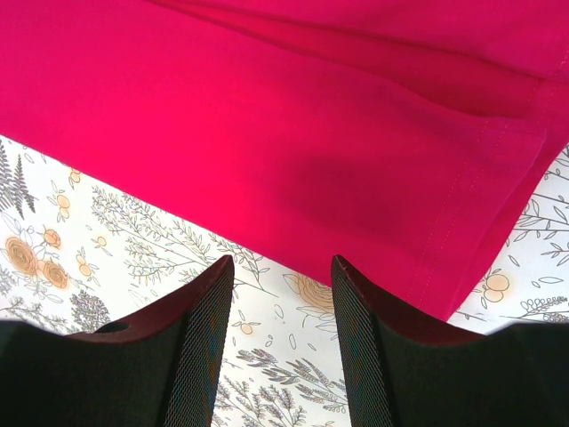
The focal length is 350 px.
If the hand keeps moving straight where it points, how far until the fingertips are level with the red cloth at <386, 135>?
2.2 in.
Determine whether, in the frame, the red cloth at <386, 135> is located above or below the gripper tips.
Above.
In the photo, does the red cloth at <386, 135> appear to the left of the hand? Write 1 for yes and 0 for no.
0
